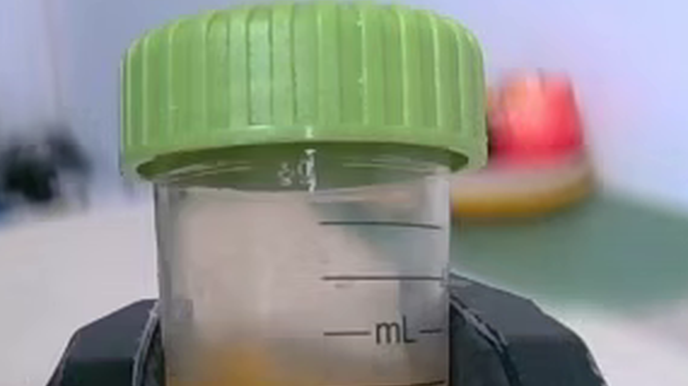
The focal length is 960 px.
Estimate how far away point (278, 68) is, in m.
0.078
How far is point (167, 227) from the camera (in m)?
0.090
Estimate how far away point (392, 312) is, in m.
0.084
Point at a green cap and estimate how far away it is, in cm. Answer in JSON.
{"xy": [273, 73], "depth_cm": 7.8}
